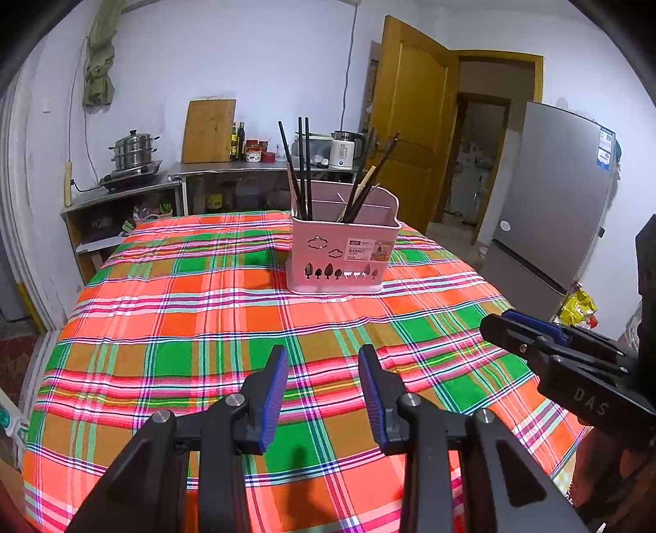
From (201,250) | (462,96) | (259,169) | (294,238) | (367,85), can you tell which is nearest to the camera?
(294,238)

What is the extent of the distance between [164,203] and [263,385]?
54.08 inches

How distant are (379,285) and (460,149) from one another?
3760 mm

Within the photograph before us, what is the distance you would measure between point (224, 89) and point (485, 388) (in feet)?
6.183

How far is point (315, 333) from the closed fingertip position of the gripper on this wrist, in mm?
166

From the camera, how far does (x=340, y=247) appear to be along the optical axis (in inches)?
12.98

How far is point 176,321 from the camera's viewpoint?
270mm

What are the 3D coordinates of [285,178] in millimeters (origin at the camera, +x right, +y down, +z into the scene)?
(-280, -751, 1616)

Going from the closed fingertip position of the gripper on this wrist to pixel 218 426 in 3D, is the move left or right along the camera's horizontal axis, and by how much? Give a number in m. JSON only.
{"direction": "left", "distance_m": 0.032}

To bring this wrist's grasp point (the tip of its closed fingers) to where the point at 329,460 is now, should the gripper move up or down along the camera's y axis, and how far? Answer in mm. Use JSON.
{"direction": "down", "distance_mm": 109}

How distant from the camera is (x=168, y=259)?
1.232 feet

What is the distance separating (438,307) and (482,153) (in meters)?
3.973

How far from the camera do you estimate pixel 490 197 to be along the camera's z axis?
2448mm

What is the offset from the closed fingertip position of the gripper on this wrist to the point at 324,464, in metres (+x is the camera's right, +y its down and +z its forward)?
(-0.001, 0.111, 0.039)

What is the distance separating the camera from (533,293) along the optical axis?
0.866 metres

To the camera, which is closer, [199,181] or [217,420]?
[217,420]

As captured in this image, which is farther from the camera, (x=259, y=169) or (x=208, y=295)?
(x=259, y=169)

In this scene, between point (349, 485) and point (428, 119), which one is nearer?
point (349, 485)

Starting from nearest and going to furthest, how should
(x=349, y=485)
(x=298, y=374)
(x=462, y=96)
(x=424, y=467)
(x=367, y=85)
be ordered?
(x=424, y=467) → (x=349, y=485) → (x=298, y=374) → (x=367, y=85) → (x=462, y=96)

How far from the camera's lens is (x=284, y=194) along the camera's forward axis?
5.379 feet

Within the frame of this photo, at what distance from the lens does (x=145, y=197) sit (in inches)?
40.56

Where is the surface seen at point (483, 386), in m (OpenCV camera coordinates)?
(0.188, 0.120, 0.241)

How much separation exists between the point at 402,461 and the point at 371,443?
33 millimetres

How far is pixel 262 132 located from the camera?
57.06 inches

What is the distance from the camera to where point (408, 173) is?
172.3 centimetres

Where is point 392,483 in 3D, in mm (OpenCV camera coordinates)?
(56, 163, 156)

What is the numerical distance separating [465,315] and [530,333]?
265 mm
